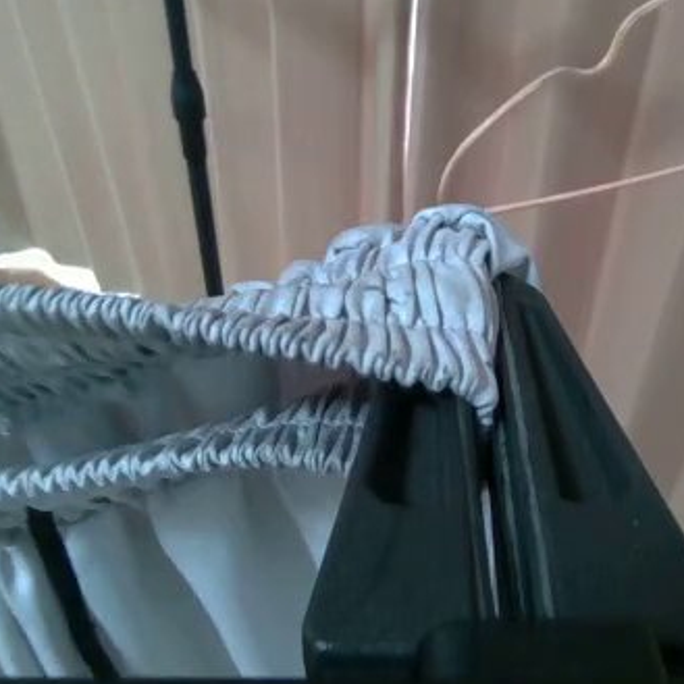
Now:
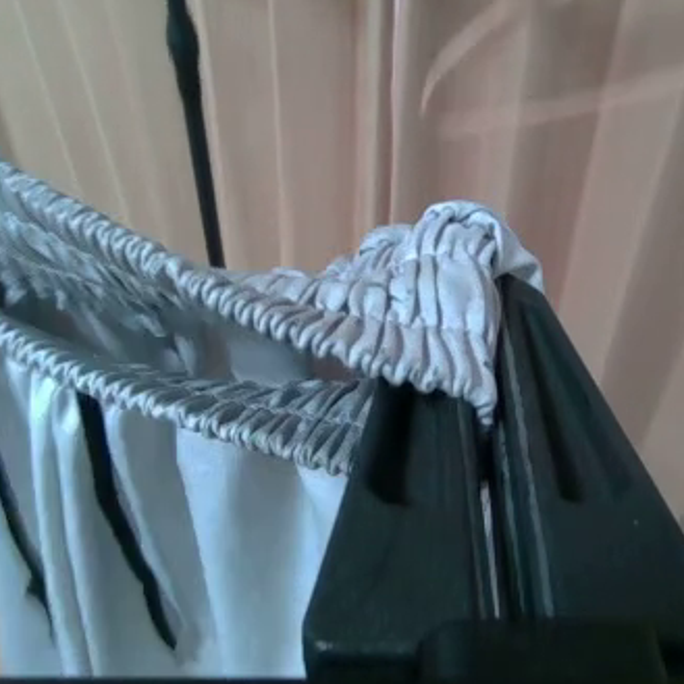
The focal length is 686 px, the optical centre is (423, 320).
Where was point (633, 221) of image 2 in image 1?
[651, 293]
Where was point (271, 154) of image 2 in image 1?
[278, 217]
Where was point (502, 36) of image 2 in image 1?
[516, 105]
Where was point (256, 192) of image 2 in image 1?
[263, 253]
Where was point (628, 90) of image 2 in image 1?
[647, 161]
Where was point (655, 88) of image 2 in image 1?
[675, 160]
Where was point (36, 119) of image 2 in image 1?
[44, 176]
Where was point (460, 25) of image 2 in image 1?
[473, 94]
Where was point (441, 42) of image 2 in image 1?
[454, 110]
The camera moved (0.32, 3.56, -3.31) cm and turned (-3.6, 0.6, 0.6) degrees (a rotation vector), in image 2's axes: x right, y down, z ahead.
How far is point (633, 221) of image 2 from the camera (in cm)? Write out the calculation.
Same point in image 1: (651, 293)
Lens distortion: small
With the camera's turn undone = (651, 293) rotated by (3.6, -0.6, -0.6) degrees = (644, 247)
Disparity in y = 247 - 221 = 26 px
Pixels from centre = 247 - 320 = -73 px
Depth = (focal length * move down - pixels from centre * move ahead) / disparity = (686 * 3.56 - (-73) * (-3.31)) / 26 = (2442.16 - 241.63) / 26 = 2200.53 / 26 = 84.6 cm
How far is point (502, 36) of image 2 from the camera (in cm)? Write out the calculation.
Same point in image 1: (516, 105)
Lens distortion: small
With the camera's turn undone = (516, 105) rotated by (3.6, -0.6, -0.6) degrees = (508, 56)
Disparity in y = 56 - 36 = 20 px
Pixels from centre = 56 - 320 = -264 px
Depth = (focal length * move down - pixels from centre * move ahead) / disparity = (686 * 3.56 - (-264) * (-3.31)) / 20 = (2442.16 - 873.84) / 20 = 1568.32 / 20 = 78.4 cm
